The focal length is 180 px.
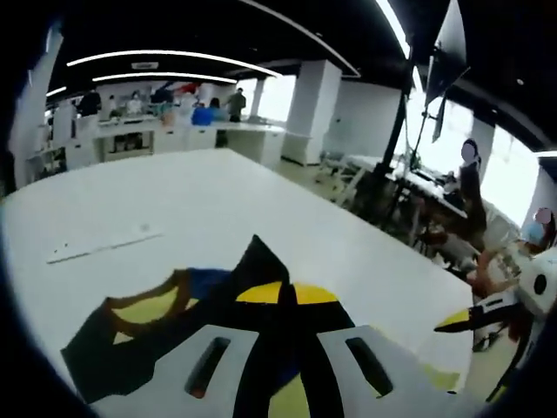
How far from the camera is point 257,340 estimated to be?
0.057 metres

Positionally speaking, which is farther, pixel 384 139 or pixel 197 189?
pixel 384 139

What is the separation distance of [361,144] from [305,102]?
1612 millimetres

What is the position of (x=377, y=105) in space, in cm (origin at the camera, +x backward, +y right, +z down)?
(-345.1, 211.0, -231.6)

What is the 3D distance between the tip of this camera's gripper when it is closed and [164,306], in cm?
15.9

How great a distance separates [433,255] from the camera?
43.63 inches

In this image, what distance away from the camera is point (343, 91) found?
12.580 ft

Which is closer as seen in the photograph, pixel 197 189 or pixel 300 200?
pixel 197 189

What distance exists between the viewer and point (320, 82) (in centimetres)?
327.3

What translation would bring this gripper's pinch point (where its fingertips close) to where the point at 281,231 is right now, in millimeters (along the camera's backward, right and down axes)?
(-239, -7, -1)

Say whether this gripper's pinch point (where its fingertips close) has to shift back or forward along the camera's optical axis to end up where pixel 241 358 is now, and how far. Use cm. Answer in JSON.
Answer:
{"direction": "back", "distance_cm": 7.8}

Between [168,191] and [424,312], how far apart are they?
0.614m

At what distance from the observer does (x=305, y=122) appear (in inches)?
148.01

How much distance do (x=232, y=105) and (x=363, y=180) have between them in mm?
3075

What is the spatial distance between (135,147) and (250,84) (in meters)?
3.959

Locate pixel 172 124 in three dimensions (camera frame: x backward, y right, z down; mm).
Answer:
(-1690, -1307, -932)

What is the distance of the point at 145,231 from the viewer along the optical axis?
263 millimetres

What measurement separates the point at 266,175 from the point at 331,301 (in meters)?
0.593

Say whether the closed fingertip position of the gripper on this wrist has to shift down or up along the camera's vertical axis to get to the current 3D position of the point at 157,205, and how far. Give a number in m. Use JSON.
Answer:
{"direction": "up", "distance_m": 0.050}

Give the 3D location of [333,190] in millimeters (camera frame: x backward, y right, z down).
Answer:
(-2845, 750, -246)

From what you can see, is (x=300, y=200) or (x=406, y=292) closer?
(x=406, y=292)

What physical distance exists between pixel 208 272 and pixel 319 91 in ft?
13.489

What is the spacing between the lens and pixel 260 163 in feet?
9.256

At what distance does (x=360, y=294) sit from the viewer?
0.245m

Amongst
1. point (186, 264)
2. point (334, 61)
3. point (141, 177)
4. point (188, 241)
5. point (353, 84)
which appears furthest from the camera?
point (353, 84)

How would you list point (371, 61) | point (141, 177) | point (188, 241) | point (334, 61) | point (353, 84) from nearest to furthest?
point (188, 241) → point (141, 177) → point (371, 61) → point (334, 61) → point (353, 84)

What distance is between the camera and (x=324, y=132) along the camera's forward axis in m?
3.927
